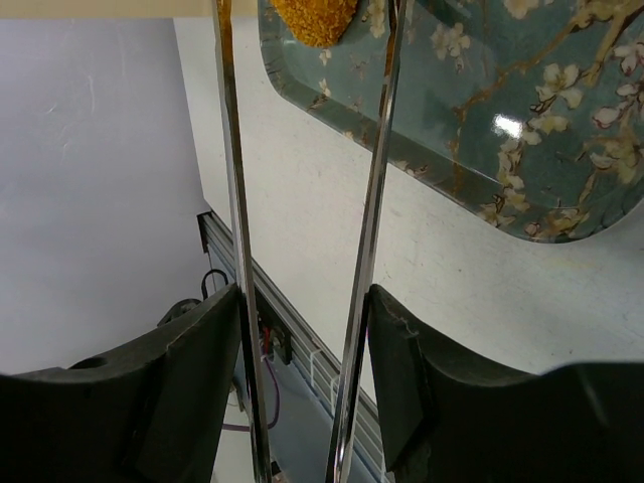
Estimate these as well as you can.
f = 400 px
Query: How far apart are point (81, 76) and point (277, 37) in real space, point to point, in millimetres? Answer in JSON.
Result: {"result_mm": 469}
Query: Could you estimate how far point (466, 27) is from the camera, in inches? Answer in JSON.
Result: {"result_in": 7.1}
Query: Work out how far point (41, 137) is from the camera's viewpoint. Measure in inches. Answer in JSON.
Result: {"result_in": 25.2}
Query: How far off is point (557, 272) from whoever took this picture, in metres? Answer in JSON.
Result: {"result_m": 0.182}
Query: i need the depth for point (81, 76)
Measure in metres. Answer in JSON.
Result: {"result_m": 0.627}
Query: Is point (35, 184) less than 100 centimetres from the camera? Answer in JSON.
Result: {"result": true}
